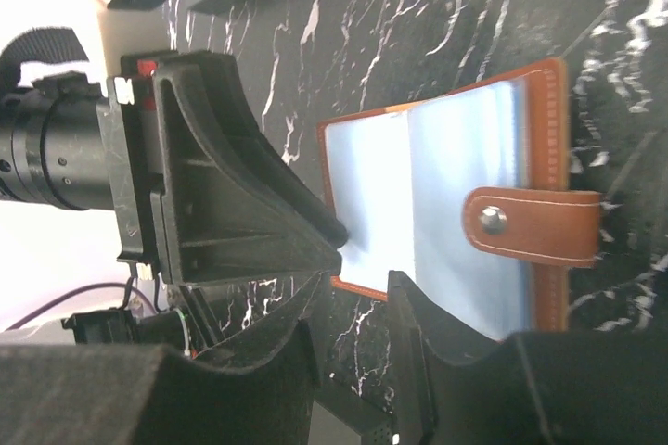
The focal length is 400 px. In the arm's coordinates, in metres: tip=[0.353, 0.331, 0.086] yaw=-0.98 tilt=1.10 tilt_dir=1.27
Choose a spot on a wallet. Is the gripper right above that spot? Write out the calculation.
Wallet: at (396, 150)
Where the gripper would land: (437, 256)
Offset right in the picture: about -0.026 m
Offset up in the picture: about 0.049 m
Picture right, in the arm's axes = (cos(yaw), sin(yaw)) = (cos(-0.98), sin(-0.98)) = (0.557, -0.830)
Picture up, in the arm's axes = (-sin(yaw), cos(yaw)) = (0.830, 0.557)
Move = offset right * picture right + offset up * picture up = -0.026 * (0.557, -0.830) + 0.049 * (0.830, 0.557) = (0.026, 0.049) m
Goal = tip + move = (0.353, 0.331) + (0.026, 0.049) = (0.379, 0.380) m
Distance to move = sqrt(0.026^2 + 0.049^2) = 0.055 m
Lined up (within 0.02 m)? 0.055 >= 0.02, so no
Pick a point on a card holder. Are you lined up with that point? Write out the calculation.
Card holder: at (544, 232)
Where the gripper would land: (437, 256)
Offset right in the picture: about 0.056 m
Offset up in the picture: about 0.018 m
Picture right, in the arm's axes = (cos(yaw), sin(yaw)) = (cos(-0.98), sin(-0.98)) = (0.557, -0.830)
Picture up, in the arm's axes = (-sin(yaw), cos(yaw)) = (0.830, 0.557)
Move = offset right * picture right + offset up * picture up = 0.056 * (0.557, -0.830) + 0.018 * (0.830, 0.557) = (0.046, -0.036) m
Goal = tip + move = (0.353, 0.331) + (0.046, -0.036) = (0.399, 0.295) m
Distance to move = sqrt(0.046^2 + (-0.036)^2) = 0.058 m
Lined up (within 0.02 m)? 0.058 >= 0.02, so no
